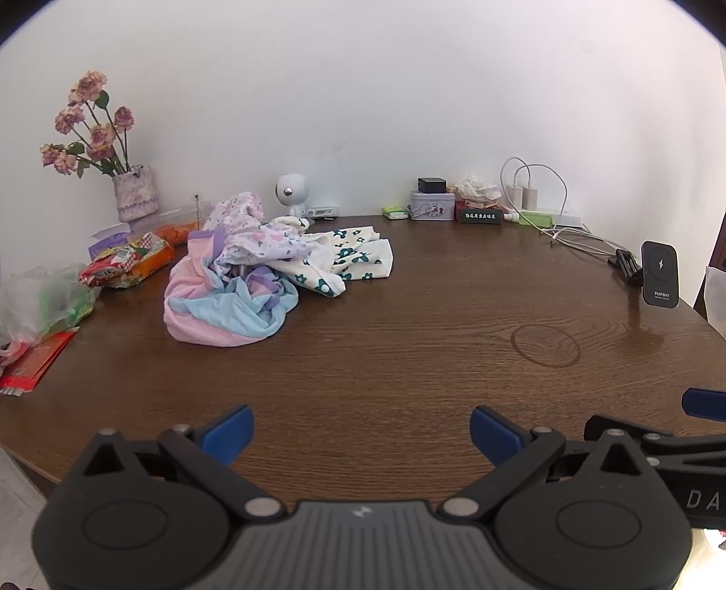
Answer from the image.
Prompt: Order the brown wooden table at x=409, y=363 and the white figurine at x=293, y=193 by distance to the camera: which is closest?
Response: brown wooden table

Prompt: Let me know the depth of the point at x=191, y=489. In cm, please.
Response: 6.0

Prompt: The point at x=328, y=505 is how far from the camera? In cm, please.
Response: 6.0

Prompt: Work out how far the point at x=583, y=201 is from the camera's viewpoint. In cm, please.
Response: 73.4

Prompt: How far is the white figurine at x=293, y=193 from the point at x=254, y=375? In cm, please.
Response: 55.1

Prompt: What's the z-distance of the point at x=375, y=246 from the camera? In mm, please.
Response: 531

